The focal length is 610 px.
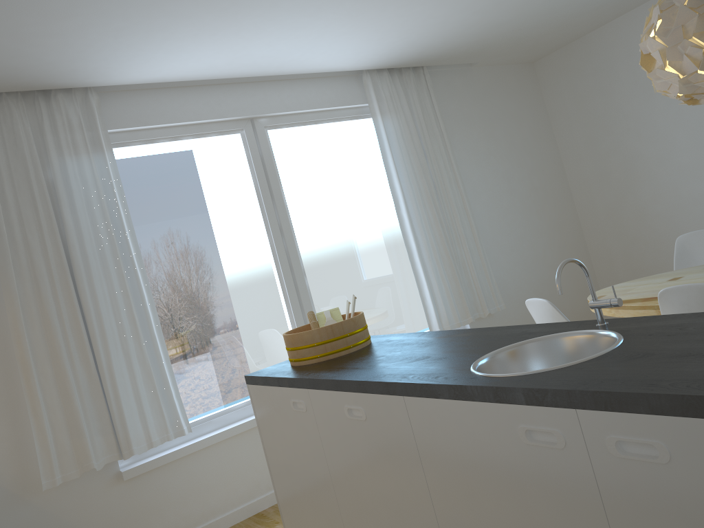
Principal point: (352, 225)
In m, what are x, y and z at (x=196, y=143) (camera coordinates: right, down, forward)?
(-1.03, -0.55, 4.04)

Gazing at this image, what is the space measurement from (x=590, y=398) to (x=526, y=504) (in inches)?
14.7

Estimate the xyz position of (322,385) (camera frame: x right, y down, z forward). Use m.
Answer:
(-0.11, 0.56, 2.15)

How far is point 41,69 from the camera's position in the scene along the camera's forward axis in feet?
10.4

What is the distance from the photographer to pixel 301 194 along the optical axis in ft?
14.4

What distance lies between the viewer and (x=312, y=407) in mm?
2245

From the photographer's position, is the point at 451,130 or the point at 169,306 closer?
the point at 169,306

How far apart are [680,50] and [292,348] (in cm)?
224

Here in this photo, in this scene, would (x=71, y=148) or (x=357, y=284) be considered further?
(x=357, y=284)

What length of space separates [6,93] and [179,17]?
3.75 feet

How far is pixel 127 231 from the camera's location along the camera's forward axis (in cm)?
355

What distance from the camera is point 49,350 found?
3215mm

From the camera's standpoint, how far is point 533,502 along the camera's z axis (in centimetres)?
140

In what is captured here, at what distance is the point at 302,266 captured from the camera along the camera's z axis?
168 inches

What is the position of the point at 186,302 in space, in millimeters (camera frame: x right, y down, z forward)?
(-1033, 478, 3802)

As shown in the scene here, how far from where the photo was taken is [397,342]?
251 cm

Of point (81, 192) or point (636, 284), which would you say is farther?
point (636, 284)

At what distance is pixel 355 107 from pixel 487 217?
4.87ft

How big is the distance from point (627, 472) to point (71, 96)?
3.42 metres

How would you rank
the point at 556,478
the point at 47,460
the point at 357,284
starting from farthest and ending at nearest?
the point at 357,284, the point at 47,460, the point at 556,478

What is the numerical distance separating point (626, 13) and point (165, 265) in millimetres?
4187

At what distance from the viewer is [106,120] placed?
366 cm

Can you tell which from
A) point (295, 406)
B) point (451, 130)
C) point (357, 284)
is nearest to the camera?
point (295, 406)
